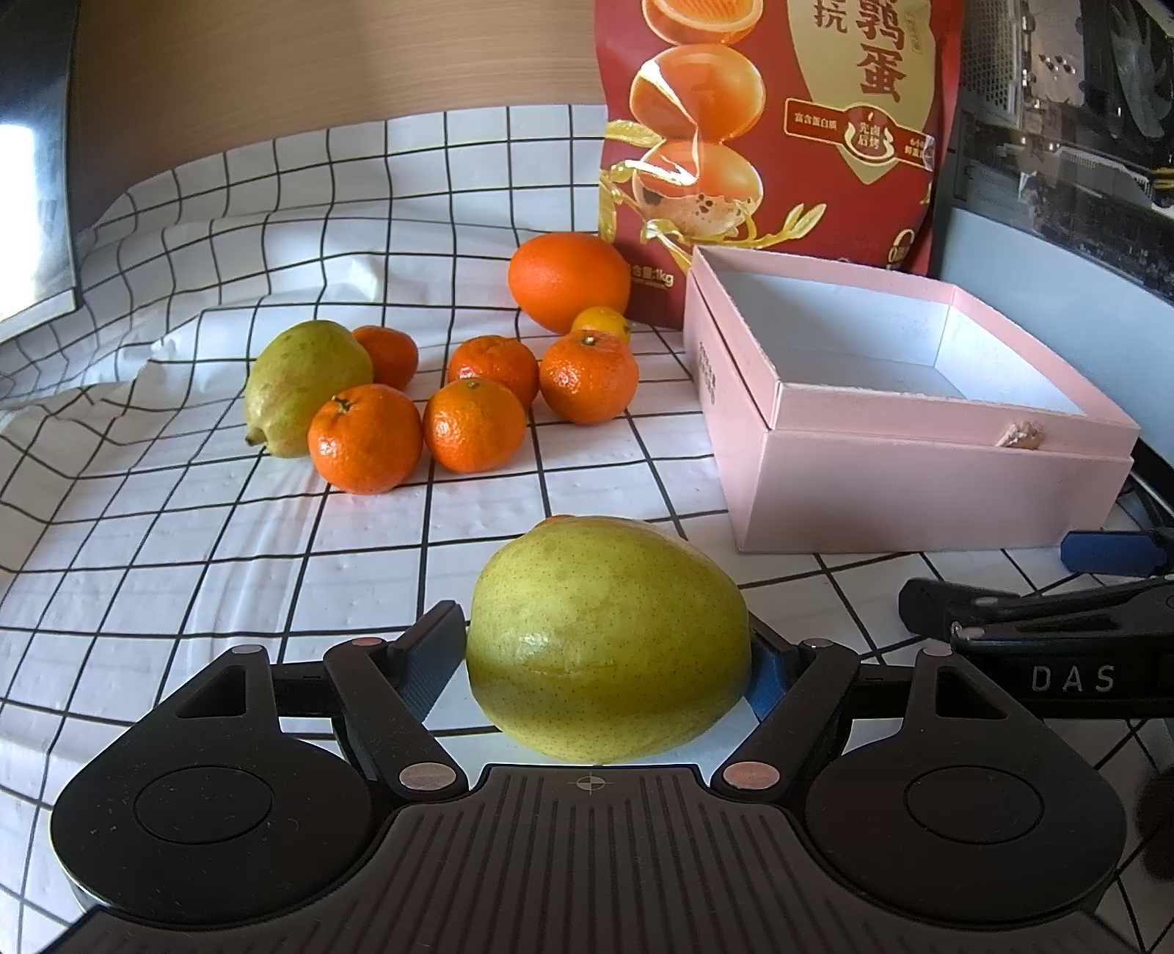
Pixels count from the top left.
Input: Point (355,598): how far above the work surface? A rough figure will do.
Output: ~0 mm.
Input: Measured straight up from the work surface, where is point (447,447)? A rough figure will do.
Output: ~19 mm.
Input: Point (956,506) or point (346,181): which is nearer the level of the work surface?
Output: Point (956,506).
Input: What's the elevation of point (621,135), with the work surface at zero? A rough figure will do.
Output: ~133 mm.
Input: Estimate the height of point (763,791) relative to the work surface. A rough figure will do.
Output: ~70 mm.
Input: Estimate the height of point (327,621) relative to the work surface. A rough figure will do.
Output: ~0 mm.
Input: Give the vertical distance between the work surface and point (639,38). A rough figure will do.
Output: ~203 mm.
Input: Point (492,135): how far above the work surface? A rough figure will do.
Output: ~135 mm.
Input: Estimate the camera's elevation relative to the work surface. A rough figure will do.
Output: ~134 mm.
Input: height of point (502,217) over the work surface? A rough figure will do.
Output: ~68 mm.
